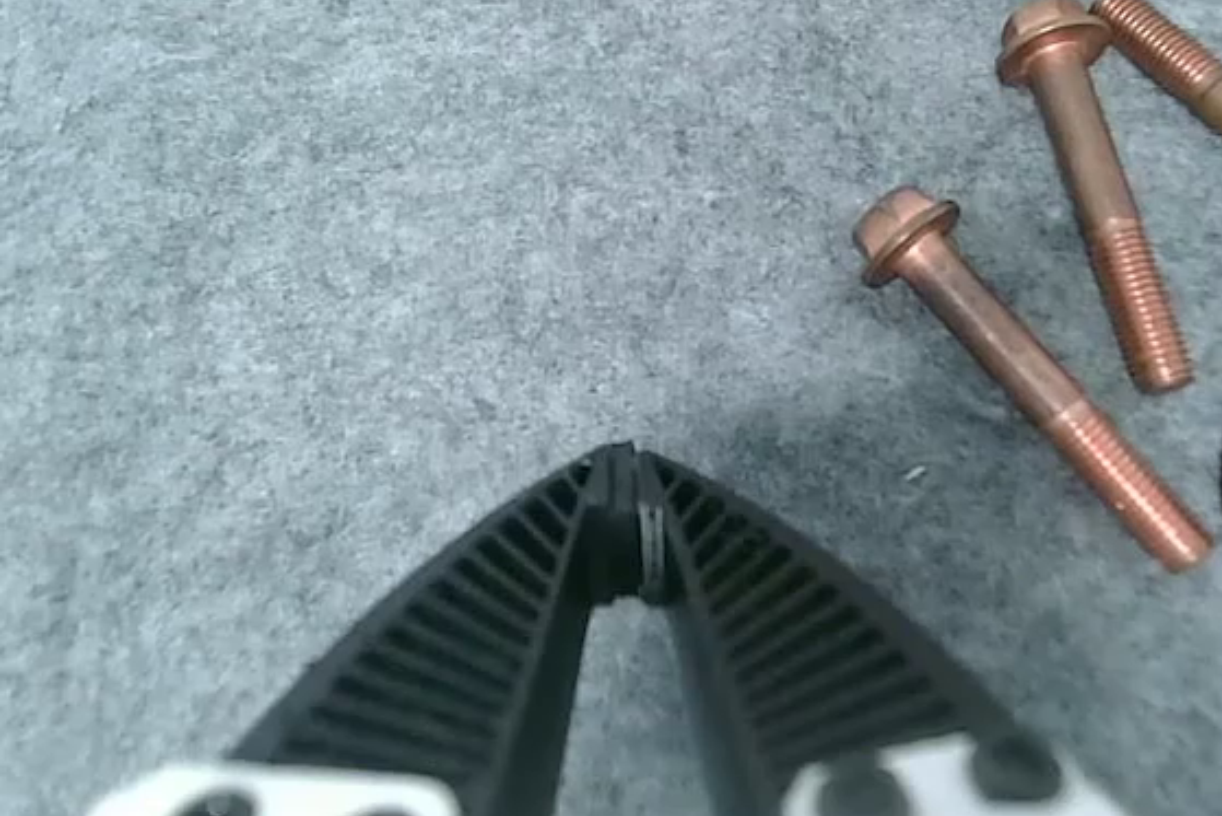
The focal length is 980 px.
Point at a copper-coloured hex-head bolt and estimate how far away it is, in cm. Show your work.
Position in the image: (901, 237)
Edges: (872, 206), (1171, 492)
Apparent size = sqrt((1171 - 872)^2 + (492 - 206)^2) = 414 px
Real size ≈ 6.6 cm
Depth = focal length * real size / apparent size = 980 * 6.6 / 414 = 15.6 cm
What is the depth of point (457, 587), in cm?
9.9
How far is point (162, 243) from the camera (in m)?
0.193
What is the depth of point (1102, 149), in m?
0.177
